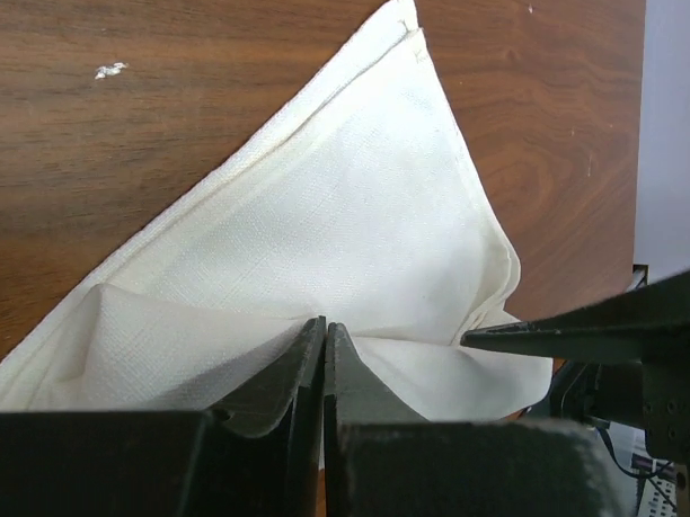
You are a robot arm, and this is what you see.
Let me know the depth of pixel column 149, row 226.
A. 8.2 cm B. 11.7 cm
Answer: B. 11.7 cm
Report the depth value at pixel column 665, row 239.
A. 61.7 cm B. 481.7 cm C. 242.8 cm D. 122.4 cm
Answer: A. 61.7 cm
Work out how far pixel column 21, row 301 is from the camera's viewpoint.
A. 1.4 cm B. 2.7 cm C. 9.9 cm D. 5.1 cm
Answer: C. 9.9 cm
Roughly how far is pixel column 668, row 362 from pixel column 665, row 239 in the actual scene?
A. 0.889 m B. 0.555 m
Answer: B. 0.555 m
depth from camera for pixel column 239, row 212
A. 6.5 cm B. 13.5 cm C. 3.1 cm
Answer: B. 13.5 cm
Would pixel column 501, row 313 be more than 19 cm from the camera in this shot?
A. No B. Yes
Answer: B. Yes
